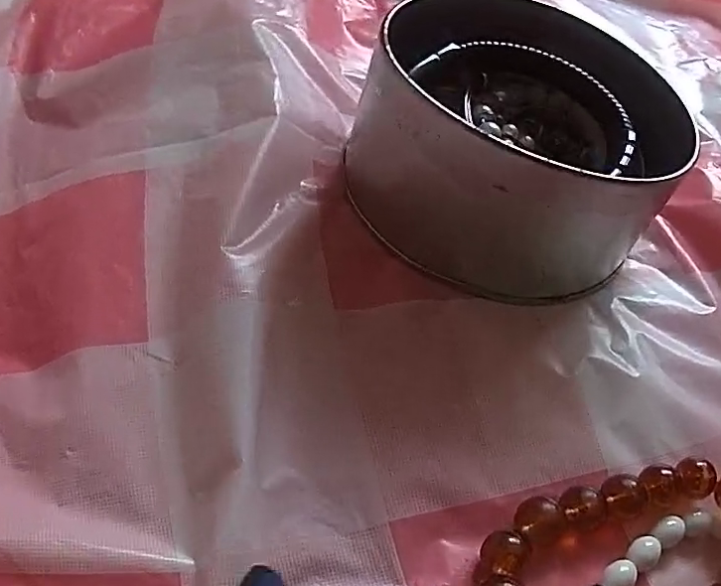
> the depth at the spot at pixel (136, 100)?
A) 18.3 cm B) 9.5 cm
A)
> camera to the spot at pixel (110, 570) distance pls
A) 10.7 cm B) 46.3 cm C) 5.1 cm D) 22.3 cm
A)
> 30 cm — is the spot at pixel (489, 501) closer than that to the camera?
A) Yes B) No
A)
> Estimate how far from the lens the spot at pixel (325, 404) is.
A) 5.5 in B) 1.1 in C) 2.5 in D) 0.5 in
A)
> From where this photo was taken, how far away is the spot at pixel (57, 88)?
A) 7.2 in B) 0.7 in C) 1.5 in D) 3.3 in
A)
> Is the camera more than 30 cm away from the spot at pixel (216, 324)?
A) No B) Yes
A)
